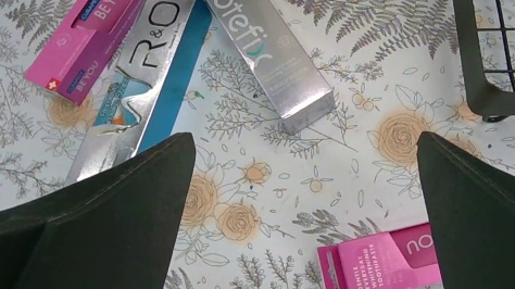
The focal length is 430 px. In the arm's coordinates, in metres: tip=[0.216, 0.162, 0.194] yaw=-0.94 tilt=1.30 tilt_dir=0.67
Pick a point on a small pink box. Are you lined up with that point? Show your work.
Small pink box: pixel (380, 264)
Going straight down, the gripper lands at: (336, 214)
Gap right in the image: about 0.029 m
Gap up in the image: about -0.035 m
Image right, in the arm's axes = (cos(yaw), sin(yaw)) = (cos(-0.94), sin(-0.94)) = (0.590, -0.808)
Image up, in the arm's axes = (-sin(yaw), cos(yaw)) = (0.808, 0.590)
Move = gap right * image right + gap up * image up = 0.029 * (0.590, -0.808) + (-0.035) * (0.808, 0.590) = (-0.011, -0.044) m
Goal = tip + move = (0.216, 0.162) + (-0.011, -0.044) = (0.205, 0.118) m
Distance to move = sqrt((-0.011)^2 + (-0.044)^2) = 0.045 m
Lined up (within 0.02 m)? 0.045 >= 0.02, so no
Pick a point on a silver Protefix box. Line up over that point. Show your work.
Silver Protefix box: pixel (293, 85)
Going straight down, the gripper lands at: (336, 214)
Gap right in the image: about -0.027 m
Gap up in the image: about 0.087 m
Image right, in the arm's axes = (cos(yaw), sin(yaw)) = (cos(-0.94), sin(-0.94)) = (0.590, -0.808)
Image up, in the arm's axes = (-sin(yaw), cos(yaw)) = (0.808, 0.590)
Move = gap right * image right + gap up * image up = -0.027 * (0.590, -0.808) + 0.087 * (0.808, 0.590) = (0.054, 0.073) m
Goal = tip + move = (0.216, 0.162) + (0.054, 0.073) = (0.270, 0.235) m
Distance to move = sqrt(0.054^2 + 0.073^2) = 0.091 m
Lined up before moving (within 0.02 m)? 0.091 >= 0.02, so no
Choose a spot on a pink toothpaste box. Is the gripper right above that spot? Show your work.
Pink toothpaste box: pixel (74, 55)
Going straight down, the gripper lands at: (336, 214)
Gap right in the image: about -0.214 m
Gap up in the image: about 0.125 m
Image right, in the arm's axes = (cos(yaw), sin(yaw)) = (cos(-0.94), sin(-0.94)) = (0.590, -0.808)
Image up, in the arm's axes = (-sin(yaw), cos(yaw)) = (0.808, 0.590)
Move = gap right * image right + gap up * image up = -0.214 * (0.590, -0.808) + 0.125 * (0.808, 0.590) = (-0.025, 0.247) m
Goal = tip + move = (0.216, 0.162) + (-0.025, 0.247) = (0.191, 0.409) m
Distance to move = sqrt((-0.025)^2 + 0.247^2) = 0.248 m
Lined up (within 0.02 m)? 0.248 >= 0.02, so no
